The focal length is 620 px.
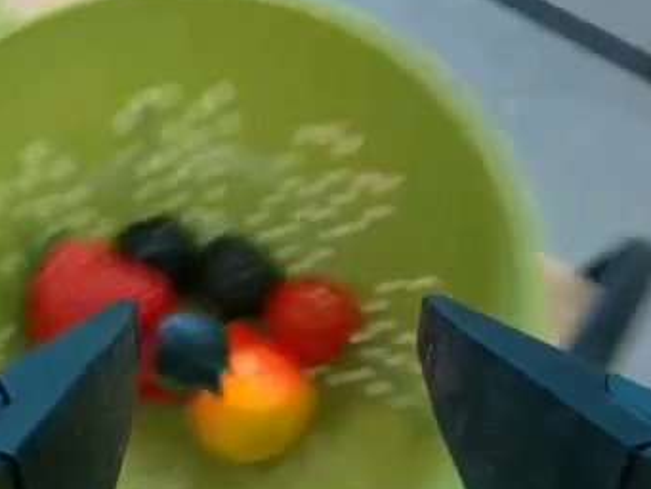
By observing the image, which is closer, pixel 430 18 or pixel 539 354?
pixel 539 354

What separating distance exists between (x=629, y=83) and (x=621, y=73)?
1.06 inches

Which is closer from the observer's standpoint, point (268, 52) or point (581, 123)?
point (268, 52)

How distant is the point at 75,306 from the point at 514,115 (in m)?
1.343

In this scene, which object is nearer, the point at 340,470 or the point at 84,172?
the point at 340,470

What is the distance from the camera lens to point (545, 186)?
52.02 inches

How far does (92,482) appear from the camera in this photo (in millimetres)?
77

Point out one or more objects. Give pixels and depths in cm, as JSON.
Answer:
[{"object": "produce basket", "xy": [12, 172], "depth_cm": 16.3}]

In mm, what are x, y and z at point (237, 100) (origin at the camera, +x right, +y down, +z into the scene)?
(-26, -42, 180)

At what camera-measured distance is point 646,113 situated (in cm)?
141.1

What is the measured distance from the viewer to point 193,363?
140 millimetres

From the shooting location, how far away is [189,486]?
0.157 m

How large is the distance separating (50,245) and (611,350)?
15.6 cm

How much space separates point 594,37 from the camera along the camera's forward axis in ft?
4.851

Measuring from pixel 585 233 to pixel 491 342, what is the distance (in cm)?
128.8

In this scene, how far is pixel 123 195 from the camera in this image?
7.37 inches

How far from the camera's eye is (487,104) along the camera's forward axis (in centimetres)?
138.3

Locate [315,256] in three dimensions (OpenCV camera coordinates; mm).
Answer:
(-4, 4, 192)
